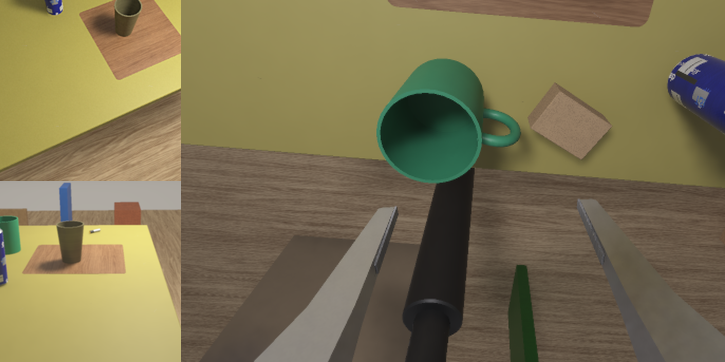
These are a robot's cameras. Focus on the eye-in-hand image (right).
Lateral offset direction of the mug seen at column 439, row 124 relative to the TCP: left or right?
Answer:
left
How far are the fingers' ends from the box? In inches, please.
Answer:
8.7
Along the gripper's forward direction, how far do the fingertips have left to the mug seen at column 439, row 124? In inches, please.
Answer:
8.9
